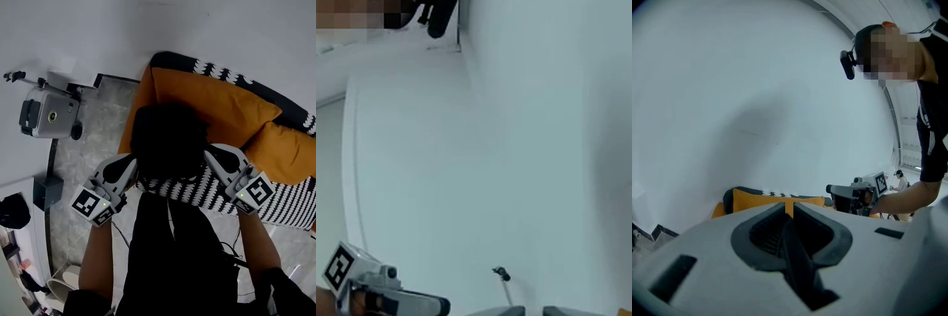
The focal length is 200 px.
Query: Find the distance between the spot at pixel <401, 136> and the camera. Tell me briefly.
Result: The camera is 142.4 cm from the spot at pixel <401, 136>.
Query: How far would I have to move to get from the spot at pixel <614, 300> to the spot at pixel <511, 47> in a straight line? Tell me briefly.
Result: Estimated: 111.7 cm.
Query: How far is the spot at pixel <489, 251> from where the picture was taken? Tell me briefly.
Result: Its depth is about 107.3 cm.
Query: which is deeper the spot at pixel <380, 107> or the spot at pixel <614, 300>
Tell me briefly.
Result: That would be the spot at pixel <380, 107>.
